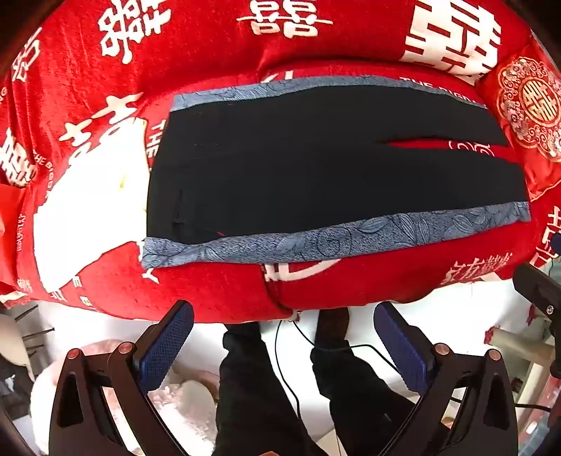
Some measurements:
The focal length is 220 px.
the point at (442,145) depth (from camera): 29.5 cm
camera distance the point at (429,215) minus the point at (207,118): -6.8 cm
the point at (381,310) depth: 10.5 cm
